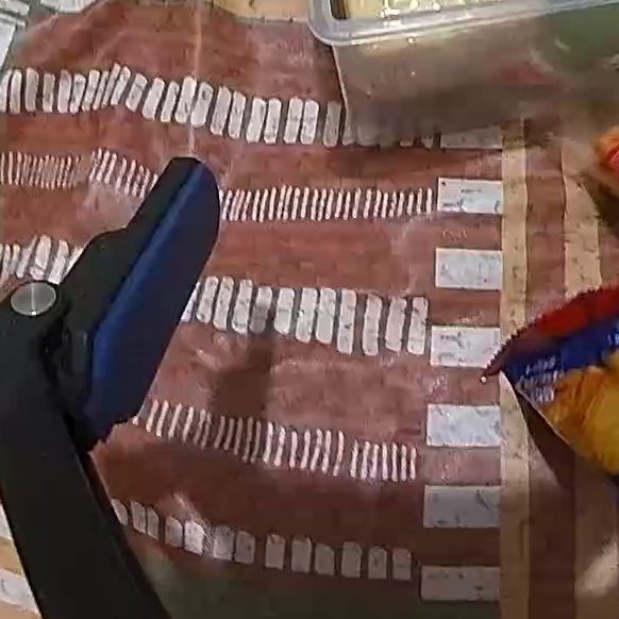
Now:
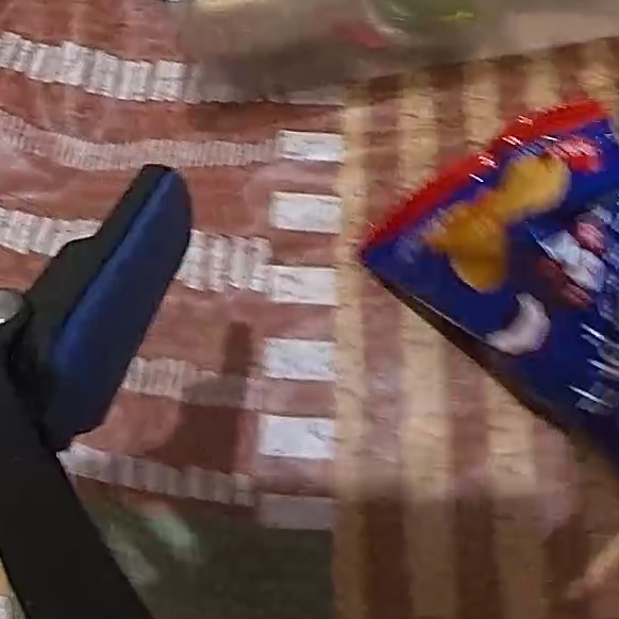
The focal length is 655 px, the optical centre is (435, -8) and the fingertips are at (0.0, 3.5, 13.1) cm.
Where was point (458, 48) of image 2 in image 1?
out of view
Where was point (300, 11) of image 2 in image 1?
[473, 53]
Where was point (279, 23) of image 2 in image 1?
[449, 67]
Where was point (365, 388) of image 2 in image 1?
[534, 454]
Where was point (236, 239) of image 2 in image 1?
[392, 299]
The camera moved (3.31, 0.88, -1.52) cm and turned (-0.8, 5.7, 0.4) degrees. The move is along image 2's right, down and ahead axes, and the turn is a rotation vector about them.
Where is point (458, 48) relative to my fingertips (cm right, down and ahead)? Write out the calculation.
In image 1: out of view, so can't triangulate
Depth ≈ 23.7 cm
Right of the camera = (x - centre x) · depth / focal length = (458 - 435) · 23.7 / 655 = 0.8 cm
Down from the camera = (y - centre y) · depth / focal length = (48 - (-8)) · 23.7 / 655 = 2.0 cm
Offset = (right, down, depth) - fingertips = (0.8, 2.0, 23.7) - (0.0, 3.5, 13.1) = (0.8, -1.5, 10.6) cm
Between the fingers? no
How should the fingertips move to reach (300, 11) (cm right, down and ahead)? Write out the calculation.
In image 1: (473, 53)
Lens distortion: small
With the camera's turn undone = (473, 53) rotated by (0.8, -5.7, -0.4) degrees = (408, 44)
Disparity in x = 408 - 300 = 108 px
Pixels from centre = 408 - 435 = -27 px
Depth = (focal length · move right - pixels from centre · move ahead) / disparity = (655 · 3.31 - (-27) · (-1.52)) / 108 = (2168.05 - 41.04) / 108 = 2127.01 / 108 = 19.7 cm
Right of the camera = (x - centre x) · depth / focal length = (300 - 435) · 19.7 / 655 = -4.1 cm
Down from the camera = (y - centre y) · depth / focal length = (11 - (-8)) · 19.7 / 655 = 0.6 cm
Offset = (right, down, depth) - fingertips = (-4.1, 0.6, 19.7) - (0.0, 3.5, 13.1) = (-4.1, -2.9, 6.6) cm
Between the fingers? no
